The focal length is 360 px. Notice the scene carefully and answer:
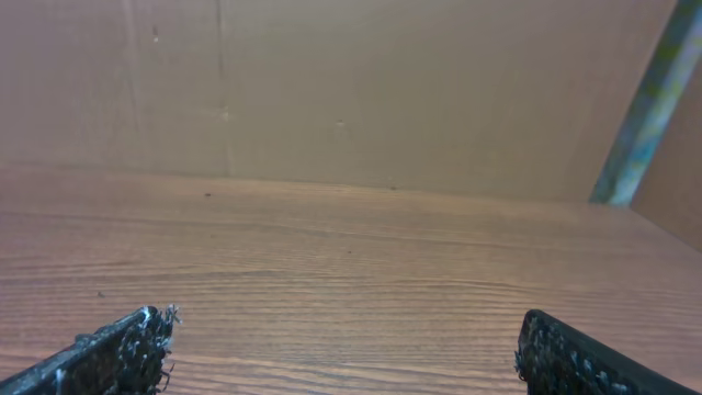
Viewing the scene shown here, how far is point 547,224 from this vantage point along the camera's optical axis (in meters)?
0.558

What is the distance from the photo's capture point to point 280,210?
53.5 centimetres

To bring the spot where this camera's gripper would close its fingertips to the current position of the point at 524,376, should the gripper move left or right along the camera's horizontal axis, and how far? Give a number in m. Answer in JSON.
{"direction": "right", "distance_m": 0.046}

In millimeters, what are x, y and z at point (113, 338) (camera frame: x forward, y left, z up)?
(72, 48, -29)

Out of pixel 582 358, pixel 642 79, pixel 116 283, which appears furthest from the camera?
pixel 642 79

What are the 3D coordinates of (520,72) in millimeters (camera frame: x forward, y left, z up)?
(564, -275, 196)

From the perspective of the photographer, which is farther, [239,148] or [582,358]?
[239,148]

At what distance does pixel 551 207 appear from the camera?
2.021 feet

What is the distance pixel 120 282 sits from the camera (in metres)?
0.368

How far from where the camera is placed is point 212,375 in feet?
0.920

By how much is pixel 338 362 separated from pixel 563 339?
25.5 cm

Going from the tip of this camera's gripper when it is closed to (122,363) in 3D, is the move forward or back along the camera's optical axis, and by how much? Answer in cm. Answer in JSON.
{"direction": "back", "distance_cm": 2.0}

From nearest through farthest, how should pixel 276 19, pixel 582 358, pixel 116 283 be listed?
pixel 582 358, pixel 116 283, pixel 276 19

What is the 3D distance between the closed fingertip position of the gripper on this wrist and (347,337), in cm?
25.0

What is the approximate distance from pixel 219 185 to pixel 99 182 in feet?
0.628

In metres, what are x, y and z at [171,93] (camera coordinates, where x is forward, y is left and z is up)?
(0.575, 0.287, 0.166)

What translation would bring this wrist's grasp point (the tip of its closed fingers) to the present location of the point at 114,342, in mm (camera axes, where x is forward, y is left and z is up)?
(-23, 48, 5)

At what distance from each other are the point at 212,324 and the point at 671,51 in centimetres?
75.4

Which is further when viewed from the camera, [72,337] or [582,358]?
[72,337]

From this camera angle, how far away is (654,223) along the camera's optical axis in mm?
592

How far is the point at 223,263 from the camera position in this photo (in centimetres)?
41.0

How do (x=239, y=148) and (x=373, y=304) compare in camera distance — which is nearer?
(x=373, y=304)

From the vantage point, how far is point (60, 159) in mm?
617

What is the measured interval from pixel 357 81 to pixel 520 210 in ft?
1.134

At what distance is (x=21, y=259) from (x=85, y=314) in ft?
0.455

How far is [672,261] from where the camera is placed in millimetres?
483

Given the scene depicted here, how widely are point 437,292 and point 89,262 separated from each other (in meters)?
0.387
